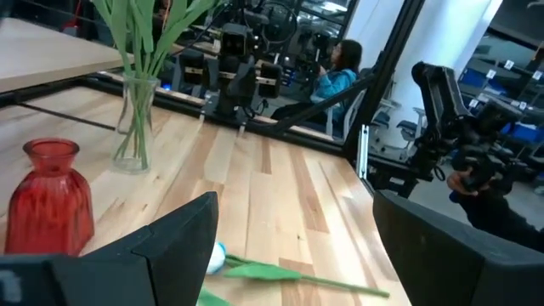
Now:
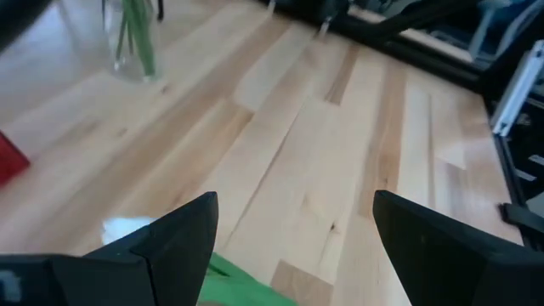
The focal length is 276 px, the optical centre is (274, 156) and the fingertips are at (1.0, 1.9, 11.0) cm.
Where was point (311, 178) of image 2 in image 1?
[274, 215]
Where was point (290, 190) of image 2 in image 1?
[266, 224]
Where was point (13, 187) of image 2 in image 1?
[87, 249]
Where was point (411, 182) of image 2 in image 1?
[329, 209]
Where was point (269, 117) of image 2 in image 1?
[234, 186]
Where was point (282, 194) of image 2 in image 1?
[263, 226]
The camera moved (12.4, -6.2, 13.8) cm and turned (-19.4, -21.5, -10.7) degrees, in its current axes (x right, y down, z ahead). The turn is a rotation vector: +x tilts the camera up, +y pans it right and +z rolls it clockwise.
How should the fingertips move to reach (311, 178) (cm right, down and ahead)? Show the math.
Same point in image 1: (274, 215)
Lens distortion: small
Corrected for the turn = (274, 215) rotated by (19.4, 21.5, 10.7) degrees = (379, 130)
Shift in x = 379 - 311 = 68 px
Pixels from centre = 379 - 274 = 105 px
Depth = (focal length * move right - pixels from centre * move ahead) / shift = (276 * 12.4 - 105 * 13.8) / 68 = (3422.4 - 1449) / 68 = 1973.4 / 68 = 29.0 cm
Right of the camera = (x - centre x) * depth / focal length = (311 - 274) * 29.0 / 276 = 3.9 cm
Down from the camera = (y - centre y) * depth / focal length = (178 - 156) * 29.0 / 276 = 2.3 cm
From the fingertips = (right, down, depth) - fingertips = (3.9, 2.3, 29.0) - (1.0, 1.9, 11.0) = (2.9, 0.4, 18.0) cm
Between the fingers? no
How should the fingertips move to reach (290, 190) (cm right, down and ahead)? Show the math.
Same point in image 1: (266, 224)
Lens distortion: small
Corrected for the turn = (266, 224) rotated by (19.4, 21.5, 10.7) degrees = (369, 137)
Shift in x = 369 - 290 = 79 px
Pixels from centre = 369 - 274 = 95 px
Depth = (focal length * move right - pixels from centre * move ahead) / shift = (276 * 12.4 - 95 * 13.8) / 79 = (3422.4 - 1311) / 79 = 2111.4 / 79 = 26.7 cm
Right of the camera = (x - centre x) * depth / focal length = (290 - 274) * 26.7 / 276 = 1.5 cm
Down from the camera = (y - centre y) * depth / focal length = (190 - 156) * 26.7 / 276 = 3.3 cm
From the fingertips = (right, down, depth) - fingertips = (1.5, 3.3, 26.7) - (1.0, 1.9, 11.0) = (0.5, 1.4, 15.7) cm
Between the fingers? no
